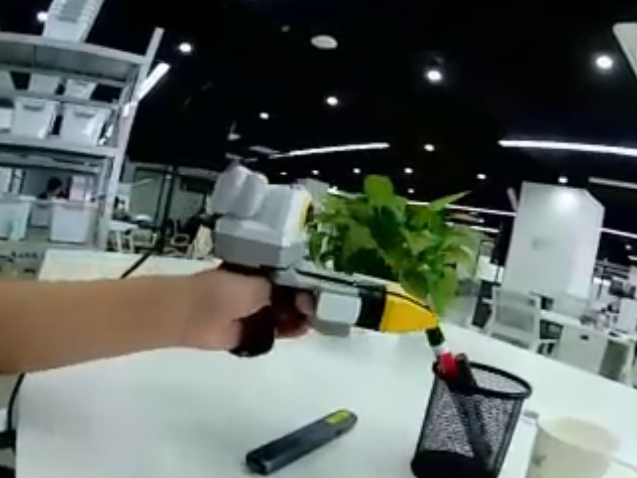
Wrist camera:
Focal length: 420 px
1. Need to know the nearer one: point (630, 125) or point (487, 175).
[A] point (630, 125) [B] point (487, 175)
A
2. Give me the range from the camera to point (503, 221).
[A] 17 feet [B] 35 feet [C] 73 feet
A
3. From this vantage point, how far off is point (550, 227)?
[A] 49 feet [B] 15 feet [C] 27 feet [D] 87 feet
B
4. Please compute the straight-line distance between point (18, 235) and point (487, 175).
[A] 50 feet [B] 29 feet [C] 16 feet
C
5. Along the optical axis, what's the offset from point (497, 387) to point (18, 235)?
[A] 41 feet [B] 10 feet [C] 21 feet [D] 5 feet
D
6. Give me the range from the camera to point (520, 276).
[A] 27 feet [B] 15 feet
B
